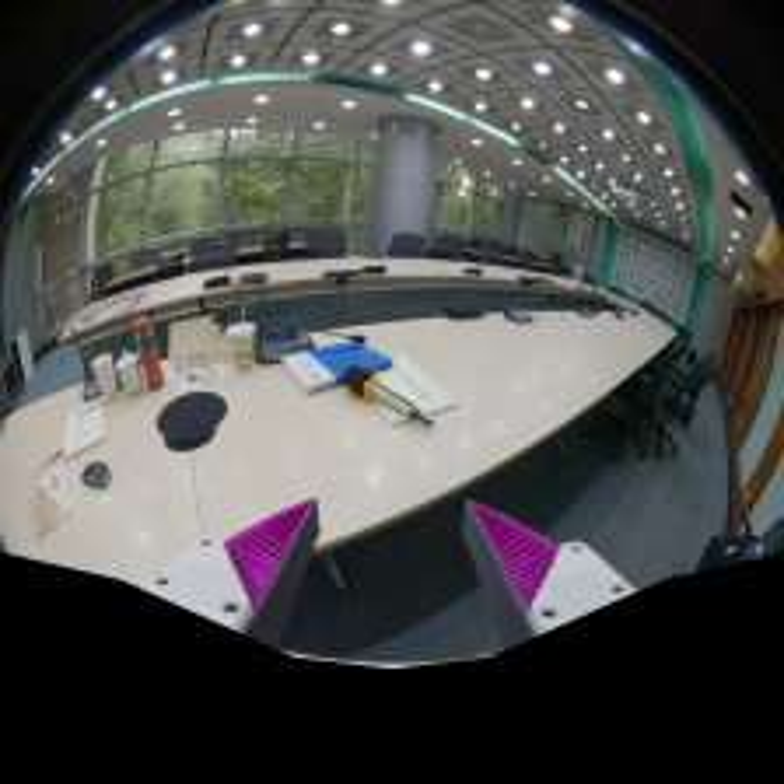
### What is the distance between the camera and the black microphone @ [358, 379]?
31.1 inches.

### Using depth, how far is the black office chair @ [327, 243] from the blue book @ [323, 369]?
119.7 inches.

